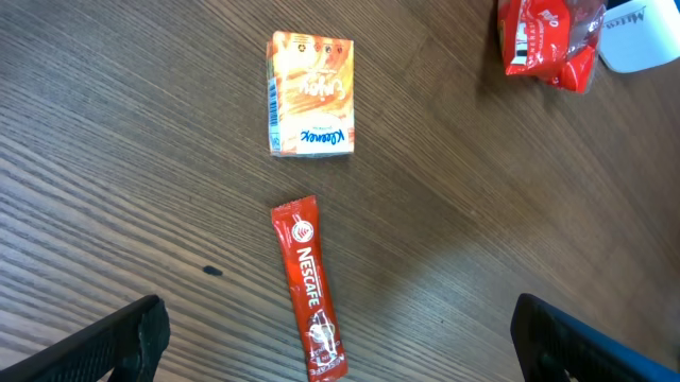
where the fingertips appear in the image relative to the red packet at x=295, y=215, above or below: below
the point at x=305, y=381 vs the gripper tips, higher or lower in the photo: lower
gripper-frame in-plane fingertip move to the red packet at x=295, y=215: 1 in left, 2 in down
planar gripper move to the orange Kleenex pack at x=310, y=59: 1 in left, 2 in up
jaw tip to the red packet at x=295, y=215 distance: 6 in
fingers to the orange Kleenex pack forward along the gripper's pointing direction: 6 in
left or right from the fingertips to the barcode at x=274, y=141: left
